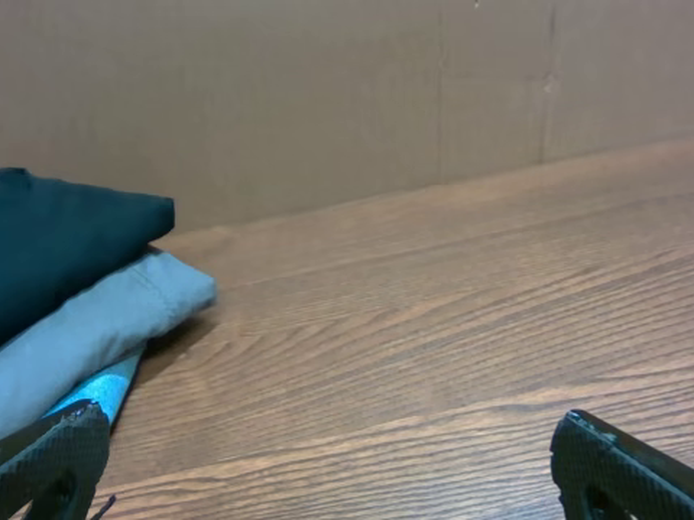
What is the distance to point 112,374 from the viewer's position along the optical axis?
13.24 inches

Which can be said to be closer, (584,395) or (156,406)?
(584,395)

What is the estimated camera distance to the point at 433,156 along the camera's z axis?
0.622 meters

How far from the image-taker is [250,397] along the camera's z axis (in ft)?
1.119

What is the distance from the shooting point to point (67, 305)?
346 millimetres

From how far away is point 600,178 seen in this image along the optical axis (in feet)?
1.920

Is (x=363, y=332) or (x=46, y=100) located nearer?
(x=363, y=332)

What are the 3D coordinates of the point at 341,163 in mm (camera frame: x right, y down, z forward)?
(-7, -124, 605)

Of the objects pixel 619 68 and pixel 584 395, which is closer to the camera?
pixel 584 395

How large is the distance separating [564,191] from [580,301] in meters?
0.226

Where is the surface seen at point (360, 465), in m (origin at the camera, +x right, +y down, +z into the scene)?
(0.008, 0.123, 0.281)

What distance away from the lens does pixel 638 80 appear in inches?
24.47

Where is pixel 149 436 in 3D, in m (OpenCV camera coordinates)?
(-0.137, 0.123, 0.320)

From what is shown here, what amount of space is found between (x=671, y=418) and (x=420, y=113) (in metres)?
0.428

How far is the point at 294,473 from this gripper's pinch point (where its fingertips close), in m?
0.211

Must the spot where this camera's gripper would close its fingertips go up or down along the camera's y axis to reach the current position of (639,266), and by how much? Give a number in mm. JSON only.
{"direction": "up", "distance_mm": 28}

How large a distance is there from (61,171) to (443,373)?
49.5cm

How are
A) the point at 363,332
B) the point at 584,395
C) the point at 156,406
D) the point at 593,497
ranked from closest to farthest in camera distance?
the point at 593,497 < the point at 584,395 < the point at 156,406 < the point at 363,332

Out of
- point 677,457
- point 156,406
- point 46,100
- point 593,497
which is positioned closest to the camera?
point 593,497

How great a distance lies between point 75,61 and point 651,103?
71.9 cm

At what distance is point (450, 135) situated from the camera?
24.07 inches

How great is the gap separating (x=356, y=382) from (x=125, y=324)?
17.7 cm

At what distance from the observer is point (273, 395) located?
1.115ft

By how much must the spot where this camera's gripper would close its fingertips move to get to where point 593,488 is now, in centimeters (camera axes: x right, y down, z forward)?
(4.7, 0.7, -1.2)

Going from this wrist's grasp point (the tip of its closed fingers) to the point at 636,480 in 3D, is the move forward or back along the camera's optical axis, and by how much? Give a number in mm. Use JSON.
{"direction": "back", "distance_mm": 23}

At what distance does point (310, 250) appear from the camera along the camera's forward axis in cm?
52.5

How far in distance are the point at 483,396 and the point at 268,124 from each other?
40.1cm
